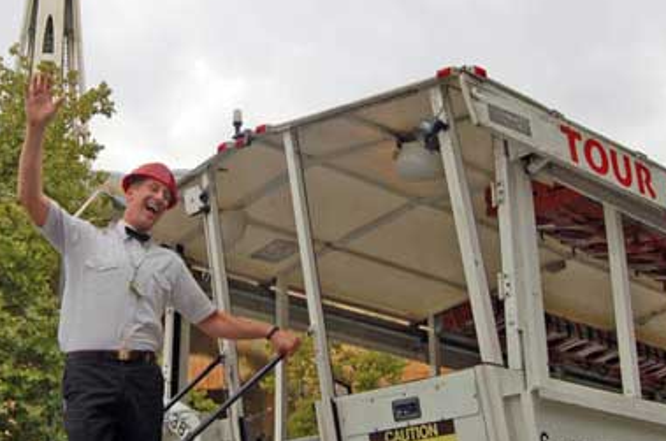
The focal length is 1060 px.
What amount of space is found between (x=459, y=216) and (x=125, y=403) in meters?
1.65

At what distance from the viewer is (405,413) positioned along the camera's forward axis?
452cm

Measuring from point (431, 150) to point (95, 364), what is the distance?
1.83 metres

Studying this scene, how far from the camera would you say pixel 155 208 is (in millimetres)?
3885

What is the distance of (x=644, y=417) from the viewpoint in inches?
185

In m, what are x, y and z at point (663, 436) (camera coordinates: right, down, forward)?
(1.44, 0.94, 4.86)

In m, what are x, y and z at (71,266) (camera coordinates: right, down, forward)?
(-0.94, 0.17, 3.77)

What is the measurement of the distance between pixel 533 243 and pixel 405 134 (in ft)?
3.08

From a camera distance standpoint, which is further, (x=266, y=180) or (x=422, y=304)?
(x=422, y=304)

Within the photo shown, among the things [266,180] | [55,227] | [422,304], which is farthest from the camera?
[422,304]

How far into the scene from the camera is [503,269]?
443cm

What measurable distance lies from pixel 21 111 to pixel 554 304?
13.5m

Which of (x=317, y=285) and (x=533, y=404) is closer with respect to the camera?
(x=533, y=404)

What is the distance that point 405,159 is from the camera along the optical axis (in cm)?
510

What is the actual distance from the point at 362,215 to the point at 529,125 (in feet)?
6.66

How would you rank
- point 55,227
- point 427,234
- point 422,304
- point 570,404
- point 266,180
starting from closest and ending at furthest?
point 55,227, point 570,404, point 266,180, point 427,234, point 422,304

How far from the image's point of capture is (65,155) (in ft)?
63.9

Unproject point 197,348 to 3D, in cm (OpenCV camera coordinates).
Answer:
(-85, 80, 668)

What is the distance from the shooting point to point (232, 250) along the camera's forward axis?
21.4 feet

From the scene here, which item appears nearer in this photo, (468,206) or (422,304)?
(468,206)

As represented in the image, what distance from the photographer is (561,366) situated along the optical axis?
7.63 m

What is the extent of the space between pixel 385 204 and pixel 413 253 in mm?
925

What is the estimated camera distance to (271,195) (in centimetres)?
593
